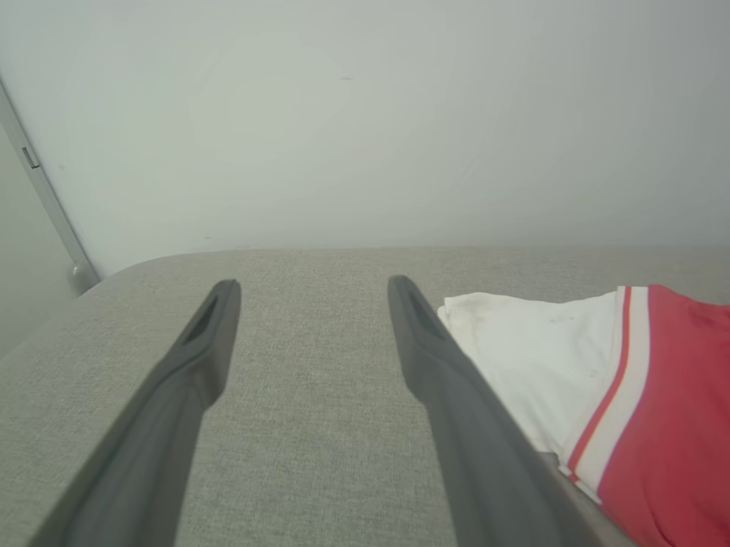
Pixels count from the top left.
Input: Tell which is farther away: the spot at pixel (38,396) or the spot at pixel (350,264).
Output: the spot at pixel (350,264)
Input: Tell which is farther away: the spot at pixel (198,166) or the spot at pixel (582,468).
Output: the spot at pixel (198,166)
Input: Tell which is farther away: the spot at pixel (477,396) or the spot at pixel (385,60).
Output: the spot at pixel (385,60)
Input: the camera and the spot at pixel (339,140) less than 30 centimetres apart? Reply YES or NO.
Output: NO
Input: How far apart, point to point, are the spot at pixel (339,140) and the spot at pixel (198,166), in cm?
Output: 23.0 centimetres
